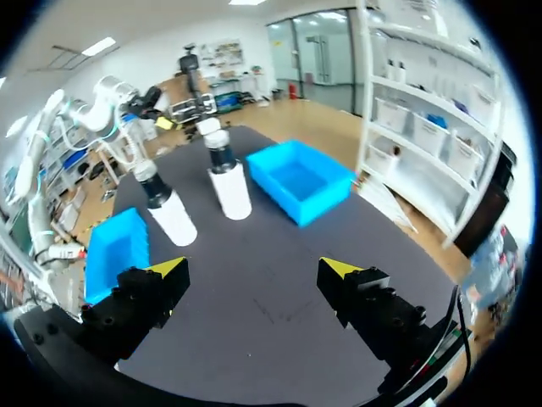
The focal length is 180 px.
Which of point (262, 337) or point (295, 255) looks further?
point (295, 255)

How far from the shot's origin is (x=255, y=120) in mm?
3051

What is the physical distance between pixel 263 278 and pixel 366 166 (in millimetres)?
1574

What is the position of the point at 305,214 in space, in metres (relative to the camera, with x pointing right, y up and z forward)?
(0.088, -0.033, 0.353)

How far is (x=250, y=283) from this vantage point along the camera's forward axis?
0.973 ft

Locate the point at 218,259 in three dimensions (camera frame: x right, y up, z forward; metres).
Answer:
(-0.086, -0.122, 0.337)

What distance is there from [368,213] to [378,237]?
2.76 inches

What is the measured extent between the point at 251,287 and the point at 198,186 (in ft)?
1.14

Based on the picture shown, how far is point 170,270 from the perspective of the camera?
83 mm

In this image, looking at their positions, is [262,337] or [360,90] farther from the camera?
[360,90]

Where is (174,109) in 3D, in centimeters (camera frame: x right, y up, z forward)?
(-175.7, 180.7, 302.2)

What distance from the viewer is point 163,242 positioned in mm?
376

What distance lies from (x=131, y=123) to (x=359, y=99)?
4.07m

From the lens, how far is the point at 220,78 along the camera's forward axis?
3712 mm

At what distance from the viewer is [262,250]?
0.35 m

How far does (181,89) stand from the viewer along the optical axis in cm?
313.4

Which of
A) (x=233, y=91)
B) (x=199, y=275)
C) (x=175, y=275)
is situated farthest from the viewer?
(x=233, y=91)

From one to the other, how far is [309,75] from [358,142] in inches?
98.58

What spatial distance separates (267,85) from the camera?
14.400 feet

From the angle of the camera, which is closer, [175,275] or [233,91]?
[175,275]

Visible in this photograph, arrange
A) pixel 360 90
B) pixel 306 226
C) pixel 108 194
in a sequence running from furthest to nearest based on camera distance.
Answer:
1. pixel 360 90
2. pixel 108 194
3. pixel 306 226

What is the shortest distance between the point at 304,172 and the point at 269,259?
0.28 m

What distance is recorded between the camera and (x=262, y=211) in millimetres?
422
